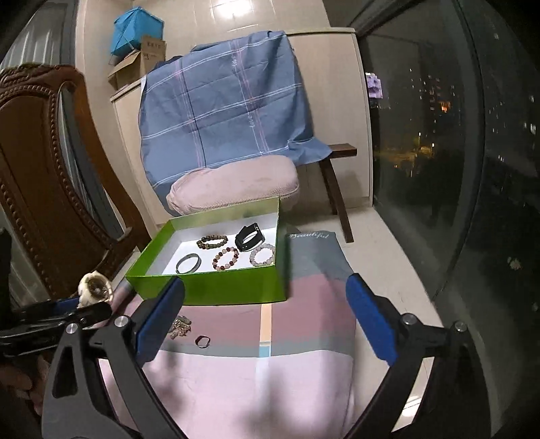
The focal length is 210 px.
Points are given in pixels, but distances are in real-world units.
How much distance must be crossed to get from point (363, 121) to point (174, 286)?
3.930ft

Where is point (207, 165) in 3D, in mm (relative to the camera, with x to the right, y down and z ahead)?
(-304, -275, 1008)

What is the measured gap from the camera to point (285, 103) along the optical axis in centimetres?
92.1

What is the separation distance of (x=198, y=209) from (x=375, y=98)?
3.483ft

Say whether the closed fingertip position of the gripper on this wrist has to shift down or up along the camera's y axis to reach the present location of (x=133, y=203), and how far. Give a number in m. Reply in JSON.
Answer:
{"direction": "up", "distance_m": 0.075}

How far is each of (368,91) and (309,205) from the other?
77.6cm

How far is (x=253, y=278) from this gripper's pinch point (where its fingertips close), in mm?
138

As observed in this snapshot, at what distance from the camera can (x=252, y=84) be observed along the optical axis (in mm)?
893

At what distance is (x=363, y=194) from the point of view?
119.4cm

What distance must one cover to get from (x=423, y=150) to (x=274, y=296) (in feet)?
2.57

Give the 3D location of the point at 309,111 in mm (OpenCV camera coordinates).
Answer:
(223, -565, 963)

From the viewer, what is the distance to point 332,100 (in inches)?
36.51

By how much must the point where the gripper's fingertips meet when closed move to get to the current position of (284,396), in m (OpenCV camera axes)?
(0.018, 0.153, 0.032)

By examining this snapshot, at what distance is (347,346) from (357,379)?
41.1 centimetres

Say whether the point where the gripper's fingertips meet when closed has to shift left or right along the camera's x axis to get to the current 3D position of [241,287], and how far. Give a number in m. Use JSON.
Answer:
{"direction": "left", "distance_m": 0.036}

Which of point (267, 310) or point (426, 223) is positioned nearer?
point (267, 310)

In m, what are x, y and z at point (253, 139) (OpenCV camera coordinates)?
(-0.069, -0.414, 1.024)

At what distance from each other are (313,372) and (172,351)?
19.7cm

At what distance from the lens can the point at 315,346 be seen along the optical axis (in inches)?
8.18

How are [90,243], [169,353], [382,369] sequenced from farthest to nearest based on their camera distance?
1. [382,369]
2. [90,243]
3. [169,353]

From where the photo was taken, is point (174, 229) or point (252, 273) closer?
point (252, 273)

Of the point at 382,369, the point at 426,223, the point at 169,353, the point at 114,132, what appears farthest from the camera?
the point at 114,132

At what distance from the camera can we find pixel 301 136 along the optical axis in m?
0.98

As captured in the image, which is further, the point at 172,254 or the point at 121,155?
the point at 121,155

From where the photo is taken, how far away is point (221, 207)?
1.583 feet

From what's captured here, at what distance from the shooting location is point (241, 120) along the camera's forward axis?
988 millimetres

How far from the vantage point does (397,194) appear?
0.91 metres
